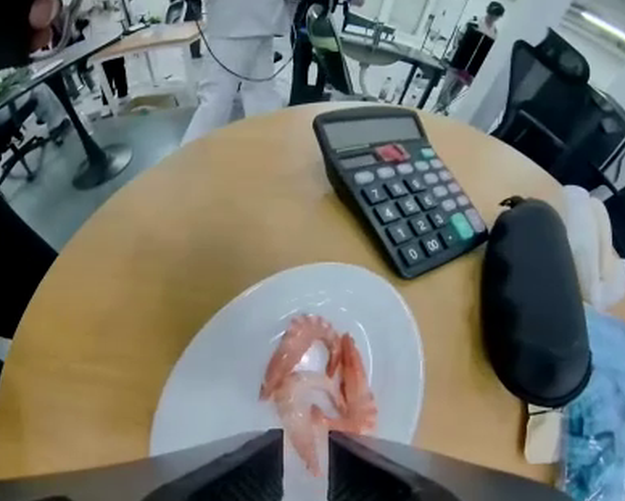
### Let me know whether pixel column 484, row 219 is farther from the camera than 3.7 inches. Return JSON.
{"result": true}

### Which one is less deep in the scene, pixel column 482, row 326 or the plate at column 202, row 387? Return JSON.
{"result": "plate at column 202, row 387"}

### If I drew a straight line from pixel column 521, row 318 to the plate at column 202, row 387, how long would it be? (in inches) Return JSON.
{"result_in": 7.3}

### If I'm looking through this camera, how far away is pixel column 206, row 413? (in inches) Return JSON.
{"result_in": 3.8}

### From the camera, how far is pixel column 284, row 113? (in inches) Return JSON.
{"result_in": 10.8}

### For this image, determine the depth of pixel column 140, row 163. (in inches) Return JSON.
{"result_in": 49.9}

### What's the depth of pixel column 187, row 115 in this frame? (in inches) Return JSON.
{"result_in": 63.6}

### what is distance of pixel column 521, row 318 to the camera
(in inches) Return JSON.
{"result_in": 4.5}

